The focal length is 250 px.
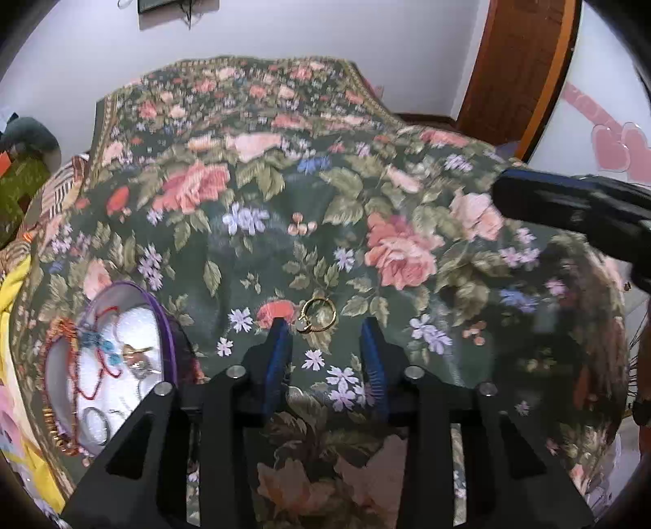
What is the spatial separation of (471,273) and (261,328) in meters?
0.138

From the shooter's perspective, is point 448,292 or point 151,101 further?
point 151,101

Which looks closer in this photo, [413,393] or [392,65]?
[413,393]

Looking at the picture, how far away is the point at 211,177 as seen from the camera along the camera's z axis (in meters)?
0.167

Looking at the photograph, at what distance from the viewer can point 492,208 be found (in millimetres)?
154

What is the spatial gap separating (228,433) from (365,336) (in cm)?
7.0

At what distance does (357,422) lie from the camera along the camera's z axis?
105mm

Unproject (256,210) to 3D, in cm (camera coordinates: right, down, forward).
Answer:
(-4.4, -3.3, 15.3)

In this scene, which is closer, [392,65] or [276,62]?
[276,62]

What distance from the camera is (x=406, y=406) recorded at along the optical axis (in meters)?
0.064

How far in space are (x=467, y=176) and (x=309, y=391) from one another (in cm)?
19.4

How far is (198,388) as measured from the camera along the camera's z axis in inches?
2.76

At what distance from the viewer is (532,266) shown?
0.405ft

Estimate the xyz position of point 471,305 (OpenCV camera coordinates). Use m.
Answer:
(0.093, 0.028, 0.139)

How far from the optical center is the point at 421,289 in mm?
156

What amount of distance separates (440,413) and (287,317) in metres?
0.102

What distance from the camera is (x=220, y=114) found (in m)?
0.379
